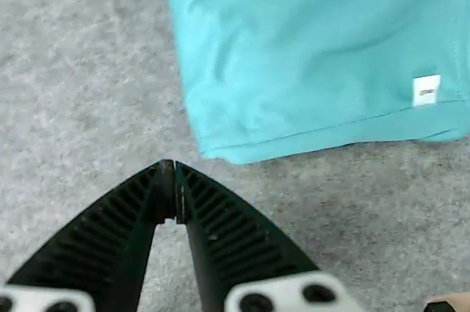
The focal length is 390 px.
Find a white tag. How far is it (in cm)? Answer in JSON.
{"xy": [424, 86], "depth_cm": 22.1}
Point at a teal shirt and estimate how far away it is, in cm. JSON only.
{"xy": [314, 11], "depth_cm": 20.7}
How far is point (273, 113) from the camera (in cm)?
21.3
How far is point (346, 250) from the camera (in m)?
0.250
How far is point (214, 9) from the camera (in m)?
0.204
